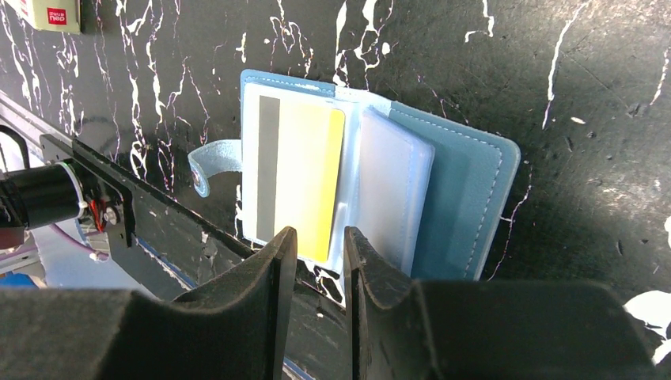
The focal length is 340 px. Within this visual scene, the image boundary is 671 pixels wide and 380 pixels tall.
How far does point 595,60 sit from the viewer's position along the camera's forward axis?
4.37 inches

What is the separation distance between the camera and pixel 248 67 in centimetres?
19.8

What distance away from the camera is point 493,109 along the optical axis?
0.132 meters

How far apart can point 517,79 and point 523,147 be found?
25 millimetres

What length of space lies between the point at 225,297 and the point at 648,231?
0.448 feet

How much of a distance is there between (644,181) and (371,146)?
99mm

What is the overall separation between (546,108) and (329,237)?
0.115 meters

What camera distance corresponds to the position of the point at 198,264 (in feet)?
0.977

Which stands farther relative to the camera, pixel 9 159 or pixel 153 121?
pixel 9 159

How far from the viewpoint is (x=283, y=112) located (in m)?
0.171

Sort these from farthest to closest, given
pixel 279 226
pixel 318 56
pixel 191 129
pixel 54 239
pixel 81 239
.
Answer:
pixel 54 239 → pixel 81 239 → pixel 191 129 → pixel 279 226 → pixel 318 56

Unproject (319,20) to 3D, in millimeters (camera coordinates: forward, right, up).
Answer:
(164, -8, 83)

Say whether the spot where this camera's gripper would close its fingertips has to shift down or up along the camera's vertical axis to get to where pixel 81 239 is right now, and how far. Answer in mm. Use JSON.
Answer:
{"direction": "down", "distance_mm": 43}

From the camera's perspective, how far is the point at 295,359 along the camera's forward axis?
0.254m

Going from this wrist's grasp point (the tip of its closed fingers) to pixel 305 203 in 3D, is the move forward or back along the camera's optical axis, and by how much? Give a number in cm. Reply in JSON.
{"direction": "forward", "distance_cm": 3.6}

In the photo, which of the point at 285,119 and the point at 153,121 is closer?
the point at 285,119

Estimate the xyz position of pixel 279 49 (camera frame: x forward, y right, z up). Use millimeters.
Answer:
(182, -30, 77)

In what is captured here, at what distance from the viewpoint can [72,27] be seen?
292mm

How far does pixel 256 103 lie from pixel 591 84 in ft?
0.459

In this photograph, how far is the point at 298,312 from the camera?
23.8 cm

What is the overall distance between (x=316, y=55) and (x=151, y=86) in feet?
0.526

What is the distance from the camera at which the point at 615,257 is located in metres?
0.122

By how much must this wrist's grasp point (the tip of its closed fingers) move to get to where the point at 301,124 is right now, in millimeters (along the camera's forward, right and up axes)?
(20, -9, 51)

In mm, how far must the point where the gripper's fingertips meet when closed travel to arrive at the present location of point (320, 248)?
44

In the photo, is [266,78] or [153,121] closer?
[266,78]

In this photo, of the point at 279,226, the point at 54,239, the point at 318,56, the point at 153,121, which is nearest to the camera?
the point at 318,56

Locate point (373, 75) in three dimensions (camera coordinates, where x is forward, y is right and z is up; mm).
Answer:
(156, 17, 54)
